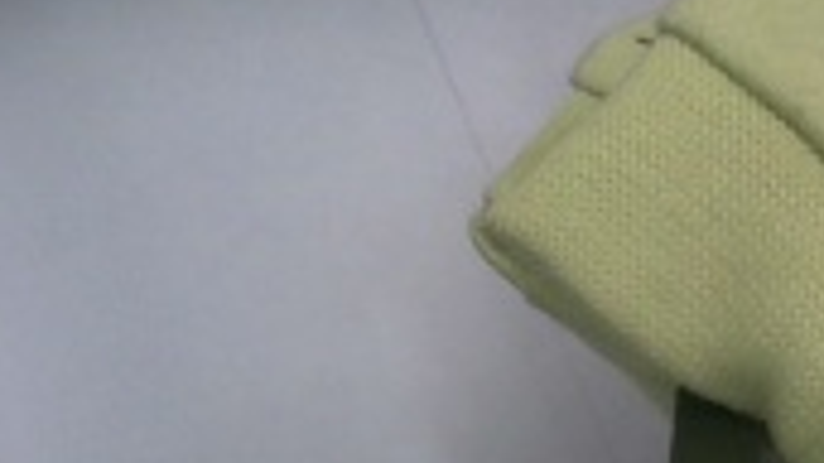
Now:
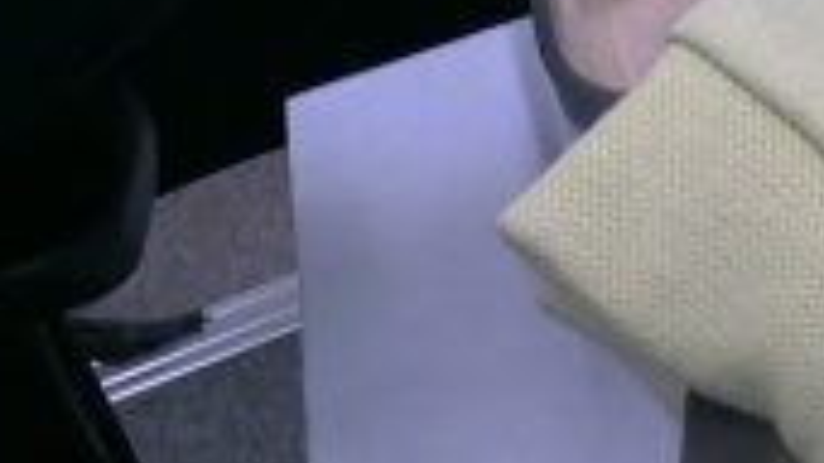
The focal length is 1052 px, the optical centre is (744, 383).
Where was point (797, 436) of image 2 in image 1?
moved
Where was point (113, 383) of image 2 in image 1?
out of view
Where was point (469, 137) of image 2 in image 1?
out of view
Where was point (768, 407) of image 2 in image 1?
moved
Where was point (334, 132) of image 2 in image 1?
out of view
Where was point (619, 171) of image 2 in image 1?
moved
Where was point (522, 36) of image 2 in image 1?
out of view
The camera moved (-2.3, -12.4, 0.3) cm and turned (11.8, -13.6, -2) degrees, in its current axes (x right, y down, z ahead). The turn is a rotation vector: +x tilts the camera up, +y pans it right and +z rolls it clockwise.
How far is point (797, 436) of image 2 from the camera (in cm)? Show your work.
In image 1: it moved, so can't triangulate
Depth by eye ≈ 9.4 cm
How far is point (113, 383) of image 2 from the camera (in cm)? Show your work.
In image 1: out of view, so can't triangulate
Depth by eye ≈ 126.4 cm
